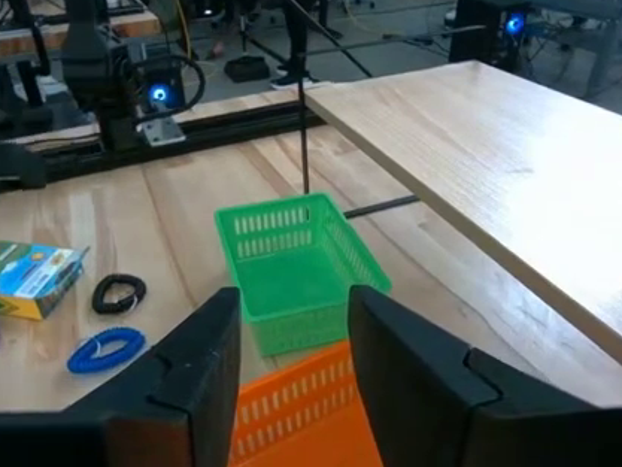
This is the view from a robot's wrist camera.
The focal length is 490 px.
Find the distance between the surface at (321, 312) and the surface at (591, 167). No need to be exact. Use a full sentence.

The 3D distance between the surface at (321, 312) and the surface at (591, 167) comes to 199 millimeters.

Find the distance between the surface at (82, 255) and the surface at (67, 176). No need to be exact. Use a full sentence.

The 3D distance between the surface at (82, 255) and the surface at (67, 176) comes to 232 millimeters.

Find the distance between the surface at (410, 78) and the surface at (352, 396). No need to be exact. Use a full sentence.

The 3D distance between the surface at (410, 78) and the surface at (352, 396) comes to 309 millimeters.

